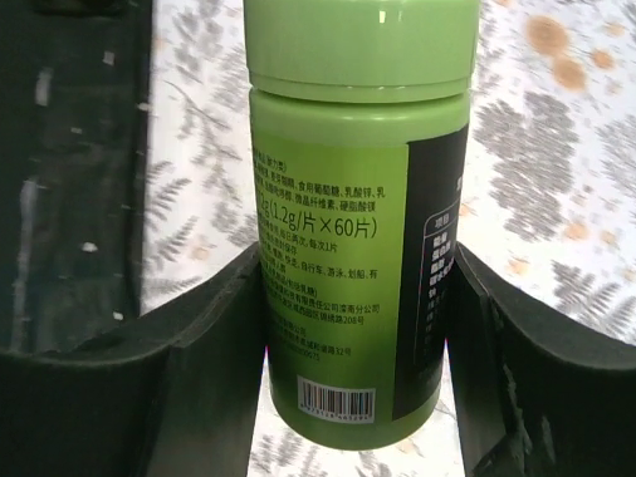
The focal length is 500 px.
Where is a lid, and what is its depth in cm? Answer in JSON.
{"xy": [376, 42], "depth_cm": 8.4}
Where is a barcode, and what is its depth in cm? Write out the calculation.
Position in the image: (331, 403)
Edge pixels: (299, 396), (373, 409)
Span in the image = sqrt((373 - 299)**2 + (409 - 396)**2) = 75 px
Actual span ~ 1.8 cm
Depth = focal length * actual span / span in the image = 500 * 1.8 / 75 = 12.0 cm
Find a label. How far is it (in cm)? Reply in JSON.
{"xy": [356, 221], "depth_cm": 9.8}
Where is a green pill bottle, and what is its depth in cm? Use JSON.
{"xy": [358, 98], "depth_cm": 8.8}
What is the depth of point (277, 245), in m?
0.108
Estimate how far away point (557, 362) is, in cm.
6.2
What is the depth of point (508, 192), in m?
0.387
